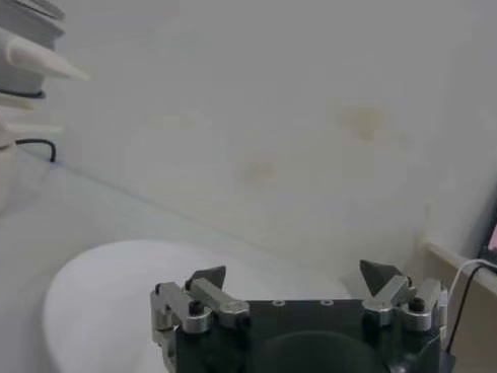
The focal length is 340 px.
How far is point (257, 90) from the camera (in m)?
0.63
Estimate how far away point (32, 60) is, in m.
0.27
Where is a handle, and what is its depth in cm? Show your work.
Pixel: (25, 55)
Edges: (30, 70), (41, 46)
Apparent size = √((41 − 30)² + (70 − 46)²) = 26 px
Real size ≈ 2.2 cm
Distance = focal length × real size / apparent size = 340 × 2.2 / 26 = 28.8 cm
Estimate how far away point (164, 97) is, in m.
0.62
